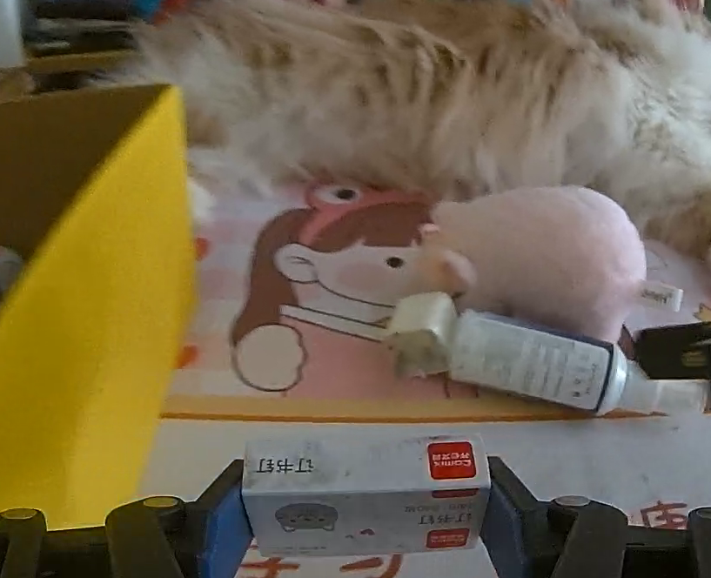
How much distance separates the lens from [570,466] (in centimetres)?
25.4

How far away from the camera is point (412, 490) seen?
0.372 feet

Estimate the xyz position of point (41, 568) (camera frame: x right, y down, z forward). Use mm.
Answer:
(-45, 39, 78)

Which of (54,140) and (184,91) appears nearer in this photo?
(54,140)

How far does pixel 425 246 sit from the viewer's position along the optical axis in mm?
307

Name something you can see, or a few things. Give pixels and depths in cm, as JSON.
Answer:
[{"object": "small white staple box", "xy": [365, 502], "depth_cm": 11.4}, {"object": "yellow box", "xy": [54, 324], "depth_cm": 16.1}]

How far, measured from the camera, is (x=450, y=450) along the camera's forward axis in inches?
4.72

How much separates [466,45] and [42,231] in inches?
11.01

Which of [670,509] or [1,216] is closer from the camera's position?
[670,509]

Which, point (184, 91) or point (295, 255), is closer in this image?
point (295, 255)

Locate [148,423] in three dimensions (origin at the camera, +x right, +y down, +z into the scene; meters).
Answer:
(-0.084, 0.054, 0.250)

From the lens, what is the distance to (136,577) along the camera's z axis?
0.074m

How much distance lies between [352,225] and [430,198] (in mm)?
56

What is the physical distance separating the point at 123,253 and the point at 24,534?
0.473 feet

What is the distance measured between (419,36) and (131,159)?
23.6 cm

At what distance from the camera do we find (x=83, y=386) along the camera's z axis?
0.597 feet

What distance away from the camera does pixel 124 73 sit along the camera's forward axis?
430 mm

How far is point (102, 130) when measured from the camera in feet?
0.880
